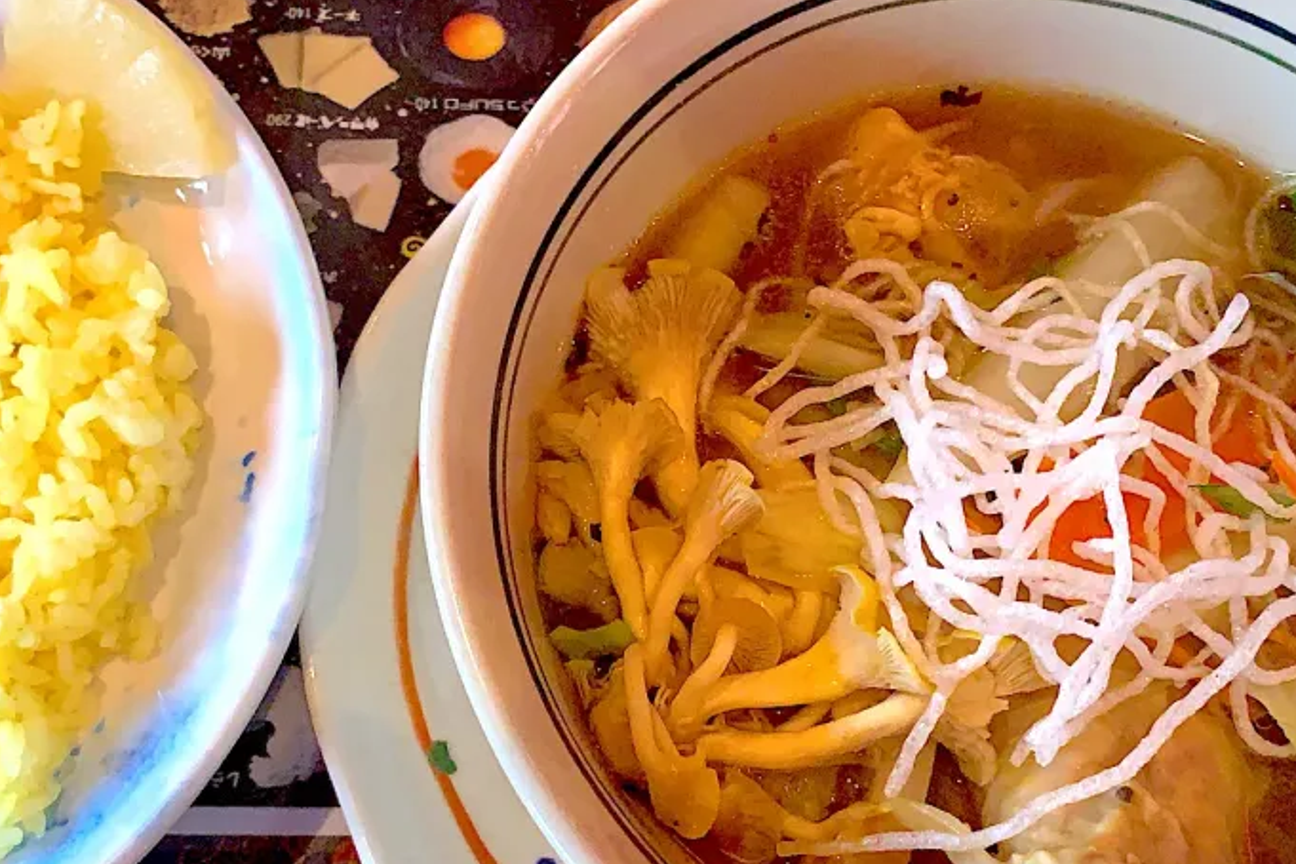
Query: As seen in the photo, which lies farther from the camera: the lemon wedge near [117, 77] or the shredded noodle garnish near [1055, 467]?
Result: the lemon wedge
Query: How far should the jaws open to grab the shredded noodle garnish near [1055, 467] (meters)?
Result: 0.106 meters
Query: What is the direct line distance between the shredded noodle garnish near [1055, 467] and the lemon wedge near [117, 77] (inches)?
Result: 7.5 inches
